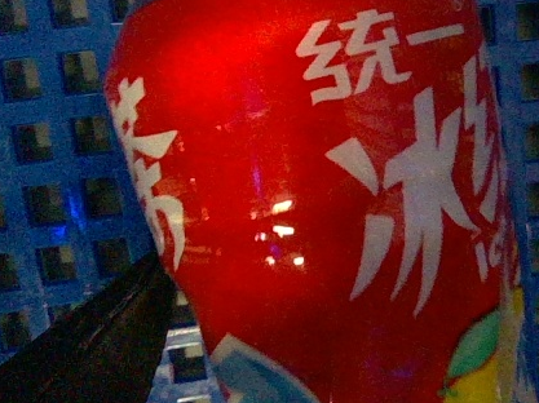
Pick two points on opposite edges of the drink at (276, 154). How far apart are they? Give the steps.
Real size ≈ 5.5 cm
Edge pixels: (132, 175), (498, 122)
Size in pixels = √((498 − 132)² + (175 − 122)²) = 370 px
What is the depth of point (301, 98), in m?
0.063
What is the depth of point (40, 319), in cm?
12.6
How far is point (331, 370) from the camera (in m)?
0.070
